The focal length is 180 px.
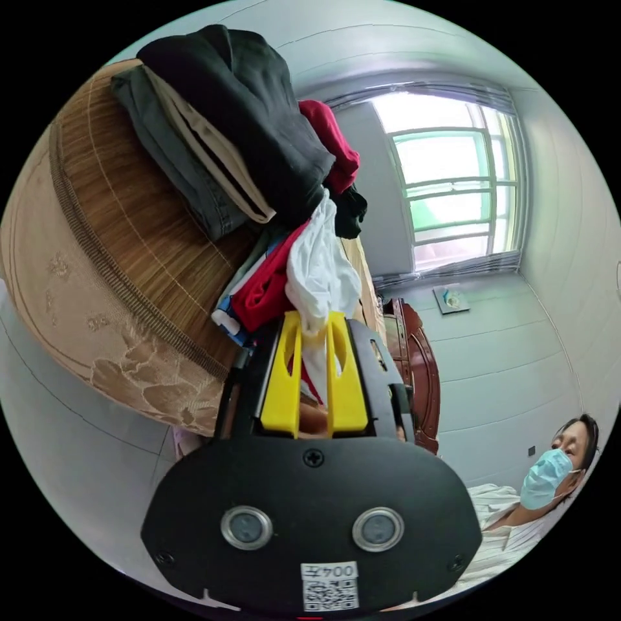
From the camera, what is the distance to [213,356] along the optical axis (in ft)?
0.37

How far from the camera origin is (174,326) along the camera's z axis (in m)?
0.09

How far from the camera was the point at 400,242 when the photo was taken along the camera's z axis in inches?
110.95

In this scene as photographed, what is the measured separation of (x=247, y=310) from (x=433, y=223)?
3.55 metres

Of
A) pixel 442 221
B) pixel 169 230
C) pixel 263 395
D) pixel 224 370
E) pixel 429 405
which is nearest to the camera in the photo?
pixel 263 395

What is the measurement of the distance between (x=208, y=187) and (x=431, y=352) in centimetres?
311.7

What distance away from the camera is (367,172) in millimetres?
2058

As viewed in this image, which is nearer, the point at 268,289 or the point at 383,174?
the point at 268,289

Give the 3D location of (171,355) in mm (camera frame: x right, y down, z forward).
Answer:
(-88, 25, 92)

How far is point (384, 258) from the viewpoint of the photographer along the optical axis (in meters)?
3.12

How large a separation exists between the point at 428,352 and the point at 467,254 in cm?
217.7

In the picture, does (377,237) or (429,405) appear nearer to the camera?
(429,405)

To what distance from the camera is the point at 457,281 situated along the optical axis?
2.93 m

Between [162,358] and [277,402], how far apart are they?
82mm

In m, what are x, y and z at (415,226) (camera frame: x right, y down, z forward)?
(1.786, -1.534, 2.639)

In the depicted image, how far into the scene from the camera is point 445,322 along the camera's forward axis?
267.2 cm

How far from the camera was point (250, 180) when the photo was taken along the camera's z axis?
0.291ft

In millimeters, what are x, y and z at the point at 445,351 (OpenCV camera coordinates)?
(2097, 563, 2394)

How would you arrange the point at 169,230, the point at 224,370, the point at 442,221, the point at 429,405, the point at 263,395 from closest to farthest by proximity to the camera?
the point at 263,395 → the point at 169,230 → the point at 224,370 → the point at 429,405 → the point at 442,221

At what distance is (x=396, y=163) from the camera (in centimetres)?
186.7

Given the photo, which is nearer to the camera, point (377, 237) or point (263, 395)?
point (263, 395)

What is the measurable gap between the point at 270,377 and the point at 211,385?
0.07 metres

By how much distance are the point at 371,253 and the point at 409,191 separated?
4.167 feet
